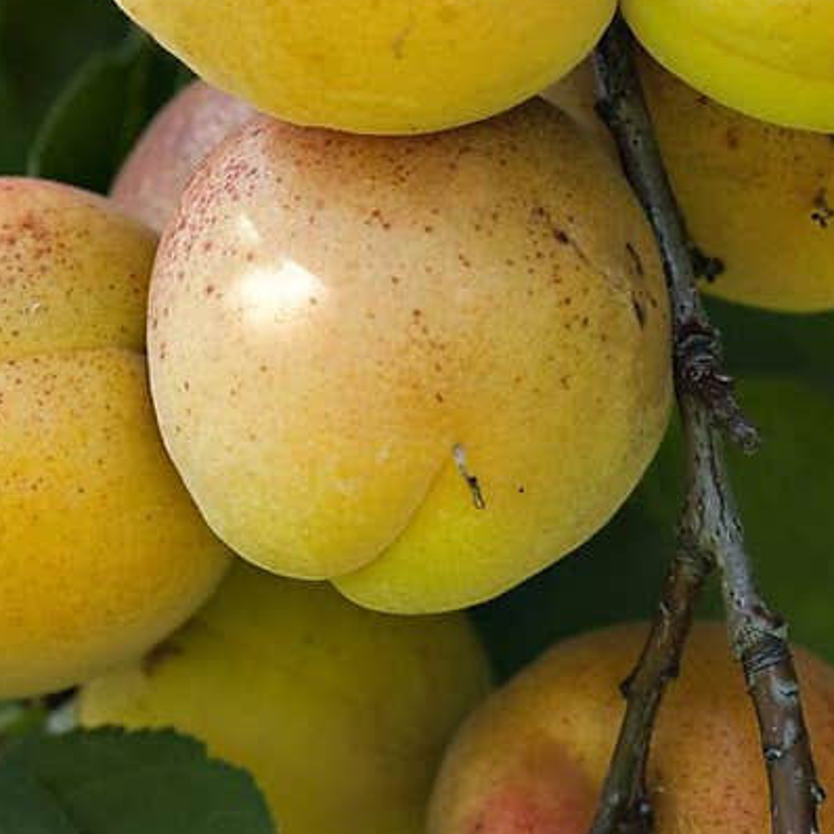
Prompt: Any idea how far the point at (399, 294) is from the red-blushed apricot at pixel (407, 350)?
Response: Approx. 0.5 cm.

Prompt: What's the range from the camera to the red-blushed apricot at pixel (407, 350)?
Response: Approx. 40.6 cm.

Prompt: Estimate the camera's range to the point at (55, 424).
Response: Approx. 43.1 cm.

